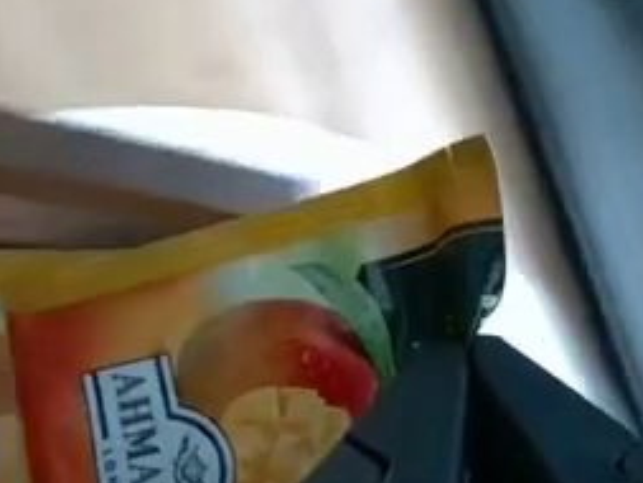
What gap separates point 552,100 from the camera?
0.315 m

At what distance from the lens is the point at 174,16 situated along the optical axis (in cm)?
21.7

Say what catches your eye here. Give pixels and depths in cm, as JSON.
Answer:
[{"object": "yellow-orange tea sachet", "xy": [166, 413], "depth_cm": 11.6}]

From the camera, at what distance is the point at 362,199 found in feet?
0.390

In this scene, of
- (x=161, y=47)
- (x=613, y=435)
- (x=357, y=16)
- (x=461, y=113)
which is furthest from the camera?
(x=461, y=113)

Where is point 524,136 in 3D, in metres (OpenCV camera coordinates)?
(0.080, -0.041, 0.315)

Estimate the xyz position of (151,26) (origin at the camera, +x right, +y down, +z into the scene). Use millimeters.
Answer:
(-42, -54, 210)

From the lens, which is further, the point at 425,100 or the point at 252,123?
the point at 425,100

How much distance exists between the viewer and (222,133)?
0.711ft

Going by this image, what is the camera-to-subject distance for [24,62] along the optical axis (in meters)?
0.184

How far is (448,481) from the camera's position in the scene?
66 mm

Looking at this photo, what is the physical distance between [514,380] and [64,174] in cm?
6.2

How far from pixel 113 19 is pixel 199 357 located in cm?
11.5

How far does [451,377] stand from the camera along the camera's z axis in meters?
0.090

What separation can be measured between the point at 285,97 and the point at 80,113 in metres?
0.066

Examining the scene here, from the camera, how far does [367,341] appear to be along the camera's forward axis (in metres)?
0.115

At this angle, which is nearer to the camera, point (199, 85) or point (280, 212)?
point (280, 212)

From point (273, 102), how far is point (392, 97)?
5.6cm
